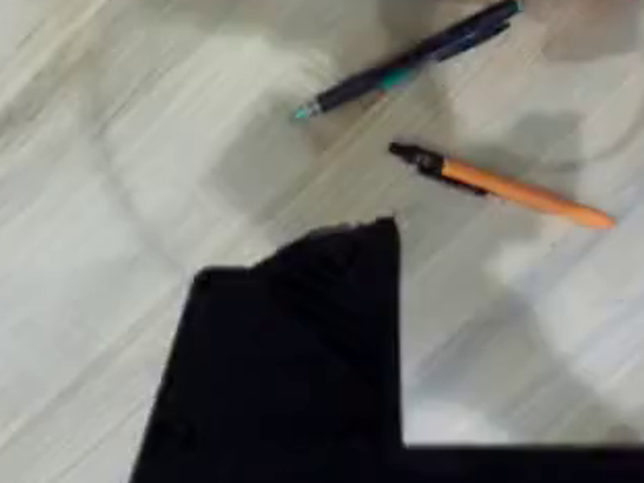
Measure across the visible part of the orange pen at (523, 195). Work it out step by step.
Real size ≈ 14.2 cm
Opposite edges: (391, 151), (612, 226)
Apparent size = √((612 - 391)² + (226 - 151)²) = 233 px
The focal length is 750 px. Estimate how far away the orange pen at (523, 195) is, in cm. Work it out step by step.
Depth = focal length × real size / apparent size = 750 × 14.2 / 233 = 45.7 cm
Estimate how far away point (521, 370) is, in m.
0.470
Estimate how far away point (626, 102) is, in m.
0.455
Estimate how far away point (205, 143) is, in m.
0.429
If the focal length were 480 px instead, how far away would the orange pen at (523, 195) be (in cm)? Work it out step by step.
Depth = focal length × real size / apparent size = 480 × 14.2 / 233 = 29.3 cm
